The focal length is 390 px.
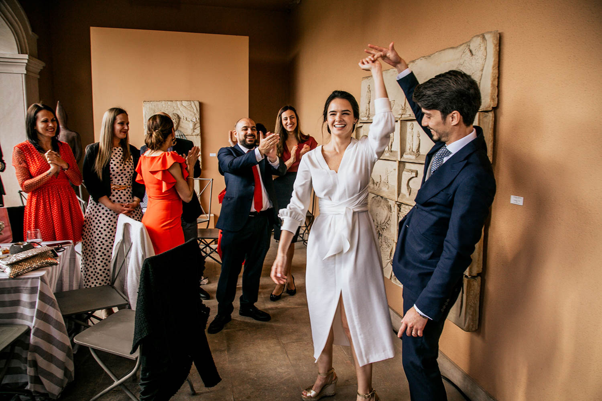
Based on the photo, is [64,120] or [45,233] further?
[64,120]

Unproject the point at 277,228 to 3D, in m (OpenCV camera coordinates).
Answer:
(-0.22, 0.27, 3.76)

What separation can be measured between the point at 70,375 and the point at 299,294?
7.08ft

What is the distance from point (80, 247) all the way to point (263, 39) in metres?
5.83

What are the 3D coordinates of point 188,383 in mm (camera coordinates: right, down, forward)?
(-705, 1147, 2453)

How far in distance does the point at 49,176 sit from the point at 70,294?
99 centimetres

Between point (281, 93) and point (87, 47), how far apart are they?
3712 millimetres

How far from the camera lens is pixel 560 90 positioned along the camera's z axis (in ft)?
5.56

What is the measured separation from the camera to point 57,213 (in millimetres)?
3082

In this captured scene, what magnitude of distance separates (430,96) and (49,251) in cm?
230

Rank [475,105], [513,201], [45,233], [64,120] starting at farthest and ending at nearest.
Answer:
[64,120] > [45,233] > [513,201] > [475,105]

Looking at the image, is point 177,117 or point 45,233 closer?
point 45,233

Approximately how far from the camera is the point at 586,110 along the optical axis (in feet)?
5.19

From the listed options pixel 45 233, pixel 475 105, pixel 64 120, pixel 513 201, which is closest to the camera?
pixel 475 105

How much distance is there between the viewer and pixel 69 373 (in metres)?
2.34

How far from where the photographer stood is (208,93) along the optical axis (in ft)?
22.2

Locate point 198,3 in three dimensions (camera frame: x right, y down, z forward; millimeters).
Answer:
(-1953, -3761, 7457)

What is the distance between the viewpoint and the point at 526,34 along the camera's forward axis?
186 cm

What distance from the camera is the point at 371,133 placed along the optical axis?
200 cm

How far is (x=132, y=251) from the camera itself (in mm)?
2529

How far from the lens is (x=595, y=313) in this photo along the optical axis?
1589 mm

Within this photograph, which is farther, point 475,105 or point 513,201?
point 513,201

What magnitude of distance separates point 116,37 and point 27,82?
59.4 inches
